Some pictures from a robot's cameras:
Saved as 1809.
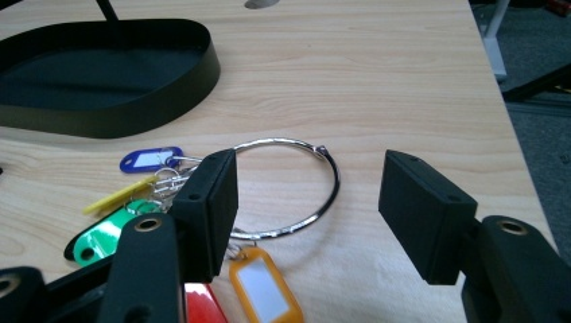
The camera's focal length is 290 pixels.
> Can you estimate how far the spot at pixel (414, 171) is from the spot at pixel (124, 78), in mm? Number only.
306
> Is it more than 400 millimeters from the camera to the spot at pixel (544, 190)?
yes
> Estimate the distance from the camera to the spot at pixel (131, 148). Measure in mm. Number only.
222
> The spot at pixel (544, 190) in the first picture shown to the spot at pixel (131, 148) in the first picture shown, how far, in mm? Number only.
1071
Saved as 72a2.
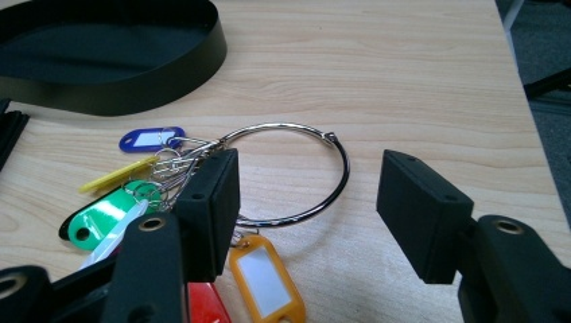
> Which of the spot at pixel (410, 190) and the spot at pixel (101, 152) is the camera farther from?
spot at pixel (101, 152)
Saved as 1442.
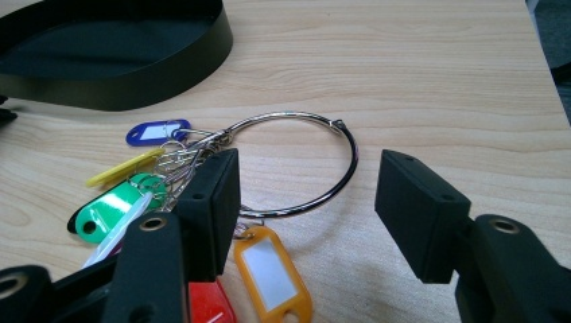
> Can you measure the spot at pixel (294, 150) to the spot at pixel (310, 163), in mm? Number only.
14
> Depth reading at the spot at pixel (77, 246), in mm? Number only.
152
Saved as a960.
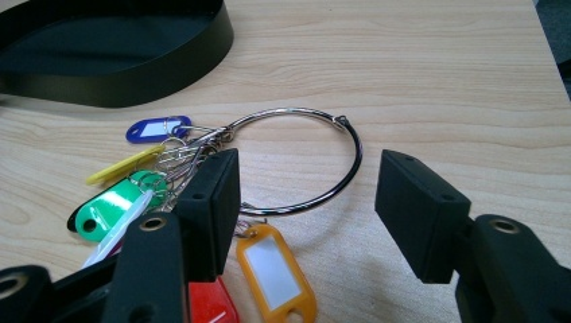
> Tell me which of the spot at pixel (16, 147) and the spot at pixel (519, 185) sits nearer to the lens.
spot at pixel (519, 185)
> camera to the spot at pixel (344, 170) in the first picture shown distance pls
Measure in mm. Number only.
181
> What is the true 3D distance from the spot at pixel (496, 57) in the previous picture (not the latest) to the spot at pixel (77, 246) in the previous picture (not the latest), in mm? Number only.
279
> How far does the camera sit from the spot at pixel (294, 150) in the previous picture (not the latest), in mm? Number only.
170
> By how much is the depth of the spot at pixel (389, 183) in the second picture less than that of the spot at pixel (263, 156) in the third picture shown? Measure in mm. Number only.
74
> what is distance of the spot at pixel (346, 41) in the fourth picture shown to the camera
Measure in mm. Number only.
230
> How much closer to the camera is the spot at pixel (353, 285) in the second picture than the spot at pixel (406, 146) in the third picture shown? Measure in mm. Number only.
33
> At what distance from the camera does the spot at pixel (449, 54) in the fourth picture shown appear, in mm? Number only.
199
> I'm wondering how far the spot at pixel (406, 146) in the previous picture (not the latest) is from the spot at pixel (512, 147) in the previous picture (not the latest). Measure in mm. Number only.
51
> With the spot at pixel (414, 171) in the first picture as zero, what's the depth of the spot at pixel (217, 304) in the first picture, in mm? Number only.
41
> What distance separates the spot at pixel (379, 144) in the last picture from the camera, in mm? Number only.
159
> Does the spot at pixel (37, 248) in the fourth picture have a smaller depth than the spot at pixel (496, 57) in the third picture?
yes
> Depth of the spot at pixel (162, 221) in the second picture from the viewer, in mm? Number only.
71
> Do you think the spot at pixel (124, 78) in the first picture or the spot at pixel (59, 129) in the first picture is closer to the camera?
spot at pixel (59, 129) in the first picture
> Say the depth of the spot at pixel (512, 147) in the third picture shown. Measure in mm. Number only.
148
